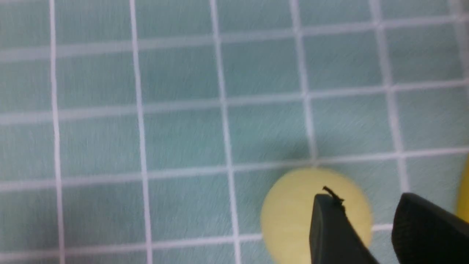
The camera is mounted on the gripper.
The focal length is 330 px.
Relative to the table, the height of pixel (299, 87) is 0 mm.
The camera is 196 mm above the table.
